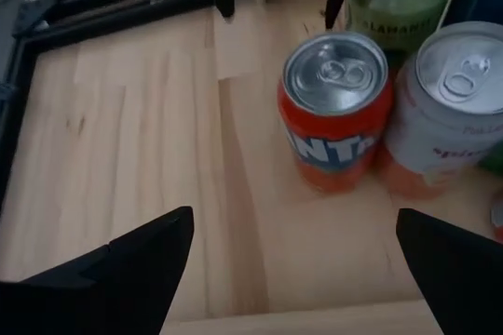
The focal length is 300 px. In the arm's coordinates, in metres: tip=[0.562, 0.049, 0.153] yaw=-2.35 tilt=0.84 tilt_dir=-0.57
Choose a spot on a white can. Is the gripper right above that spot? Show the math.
White can: at (464, 102)
Spot straight below the gripper: (326, 274)
Offset right in the image ≈ 0.077 m
Offset up in the image ≈ 0.060 m
Image right, in the arm's axes = (cos(yaw), sin(yaw)) = (cos(-2.35), sin(-2.35)) = (-0.703, -0.711)
Image up, in the arm's axes = (-sin(yaw), cos(yaw)) = (0.711, -0.703)
Move = offset right · image right + offset up · image up = 0.077 · (-0.703, -0.711) + 0.060 · (0.711, -0.703) = (-0.011, -0.097) m
Target = tip + move = (0.562, 0.049) + (-0.011, -0.097) = (0.551, -0.048) m
Length of the move = √((-0.011)² + (-0.097)²) = 0.098 m
Lined up (within 0.02 m)? 0.098 ≥ 0.02, so no
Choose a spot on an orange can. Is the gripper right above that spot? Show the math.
Orange can: at (333, 111)
Spot straight below the gripper: (326, 274)
Offset right in the image ≈ 0.017 m
Offset up in the image ≈ 0.061 m
Image right, in the arm's axes = (cos(yaw), sin(yaw)) = (cos(-2.35), sin(-2.35)) = (-0.703, -0.711)
Image up, in the arm's axes = (-sin(yaw), cos(yaw)) = (0.711, -0.703)
Move = offset right · image right + offset up · image up = 0.017 · (-0.703, -0.711) + 0.061 · (0.711, -0.703) = (0.031, -0.055) m
Target = tip + move = (0.562, 0.049) + (0.031, -0.055) = (0.593, -0.006) m
Length of the move = √(0.031² + (-0.055)²) = 0.063 m
Lined up (within 0.02 m)? 0.063 ≥ 0.02, so no
